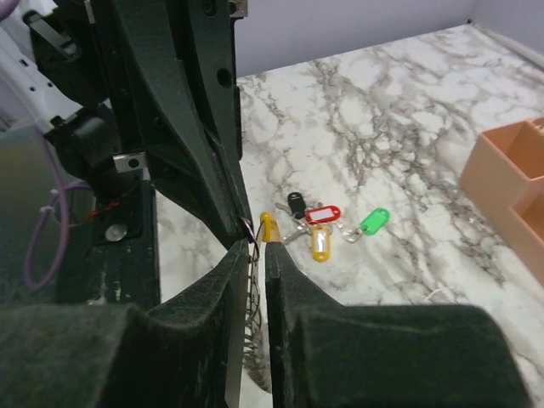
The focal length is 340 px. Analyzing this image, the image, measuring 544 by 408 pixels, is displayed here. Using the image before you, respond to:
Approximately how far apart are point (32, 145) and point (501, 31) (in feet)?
3.189

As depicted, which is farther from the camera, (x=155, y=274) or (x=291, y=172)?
(x=291, y=172)

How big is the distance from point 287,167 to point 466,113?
313mm

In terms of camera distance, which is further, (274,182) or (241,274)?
(274,182)

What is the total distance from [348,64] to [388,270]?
463 mm

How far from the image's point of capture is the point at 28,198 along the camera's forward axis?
1.750 ft

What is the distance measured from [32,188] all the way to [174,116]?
0.529 meters

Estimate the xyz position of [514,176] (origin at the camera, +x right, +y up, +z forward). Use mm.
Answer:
(261, 32, 358)

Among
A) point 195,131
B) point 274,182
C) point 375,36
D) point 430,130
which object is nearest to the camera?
point 195,131

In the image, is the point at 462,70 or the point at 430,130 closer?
the point at 430,130

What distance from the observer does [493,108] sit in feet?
1.796

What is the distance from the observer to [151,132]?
18.0 centimetres

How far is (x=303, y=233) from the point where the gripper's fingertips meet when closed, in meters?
0.290

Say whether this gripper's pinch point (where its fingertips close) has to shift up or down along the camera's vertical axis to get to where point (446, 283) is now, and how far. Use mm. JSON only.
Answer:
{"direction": "down", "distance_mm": 69}

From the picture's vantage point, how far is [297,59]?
73.2 centimetres

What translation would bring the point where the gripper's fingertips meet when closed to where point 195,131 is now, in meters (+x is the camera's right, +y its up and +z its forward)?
(-0.029, 0.053, 0.005)

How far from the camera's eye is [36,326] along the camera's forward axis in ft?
0.108

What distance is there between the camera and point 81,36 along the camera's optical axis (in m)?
0.244

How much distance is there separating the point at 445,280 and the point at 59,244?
49.8 cm

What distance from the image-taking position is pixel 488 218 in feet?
1.363

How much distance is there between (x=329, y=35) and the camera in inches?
28.05

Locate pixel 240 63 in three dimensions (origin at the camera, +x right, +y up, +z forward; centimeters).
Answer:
(-6.9, 30.1, 70.6)

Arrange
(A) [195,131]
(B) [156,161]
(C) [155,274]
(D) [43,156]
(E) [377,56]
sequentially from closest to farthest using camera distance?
1. (A) [195,131]
2. (B) [156,161]
3. (C) [155,274]
4. (D) [43,156]
5. (E) [377,56]

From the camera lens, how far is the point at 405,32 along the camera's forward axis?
753 millimetres

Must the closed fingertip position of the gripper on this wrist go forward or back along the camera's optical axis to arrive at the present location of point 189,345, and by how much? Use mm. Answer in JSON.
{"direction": "back", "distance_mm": 103}

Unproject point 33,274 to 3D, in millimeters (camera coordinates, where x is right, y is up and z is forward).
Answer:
(-319, -91, 440)

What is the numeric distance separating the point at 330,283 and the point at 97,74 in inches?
12.21
